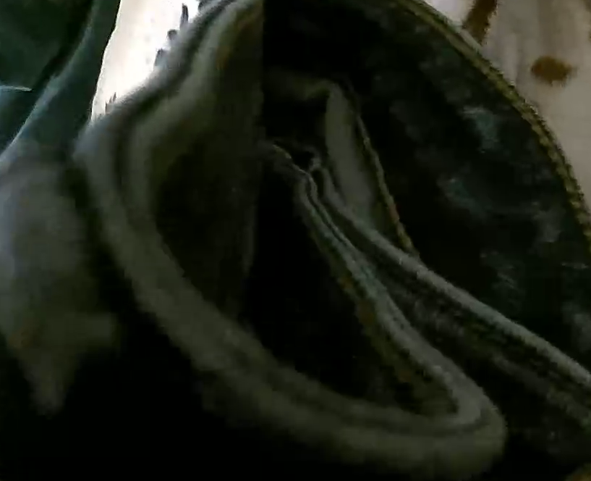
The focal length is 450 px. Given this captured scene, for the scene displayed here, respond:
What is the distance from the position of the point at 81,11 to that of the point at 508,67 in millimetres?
698

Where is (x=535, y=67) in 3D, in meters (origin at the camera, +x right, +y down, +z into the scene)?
(0.058, -0.044, 0.093)

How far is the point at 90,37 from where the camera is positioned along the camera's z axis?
0.58 m

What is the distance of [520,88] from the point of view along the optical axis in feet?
0.32

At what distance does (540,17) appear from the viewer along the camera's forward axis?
0.292ft

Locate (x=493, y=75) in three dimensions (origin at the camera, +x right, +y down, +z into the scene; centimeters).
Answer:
(3.8, -3.3, 7.7)

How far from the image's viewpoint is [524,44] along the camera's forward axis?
0.310 feet

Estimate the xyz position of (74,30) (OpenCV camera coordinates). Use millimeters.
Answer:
(-357, -337, 597)

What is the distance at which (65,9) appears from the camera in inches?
22.02

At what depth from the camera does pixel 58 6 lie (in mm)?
549

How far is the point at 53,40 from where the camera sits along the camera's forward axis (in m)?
0.58

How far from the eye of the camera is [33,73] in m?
0.61

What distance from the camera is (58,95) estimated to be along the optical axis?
623 mm
